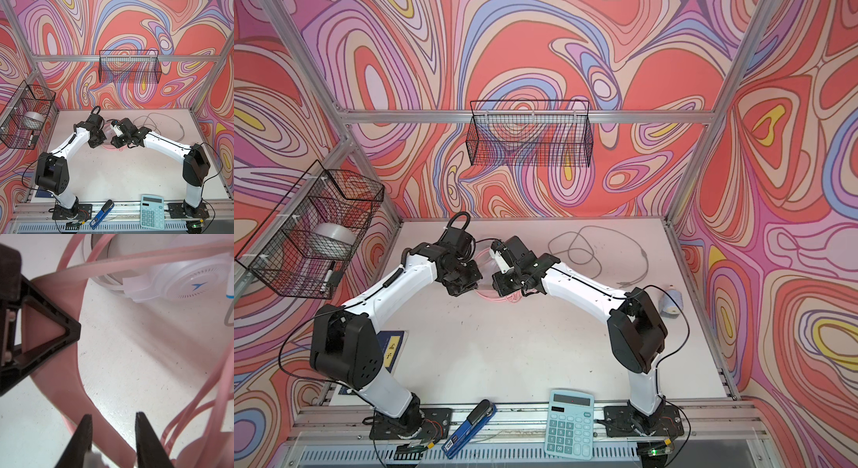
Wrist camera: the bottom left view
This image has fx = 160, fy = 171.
Is the white headset near (190, 284) less than 30 centimeters away from the gripper tips or not?
a) Yes b) No
Answer: a
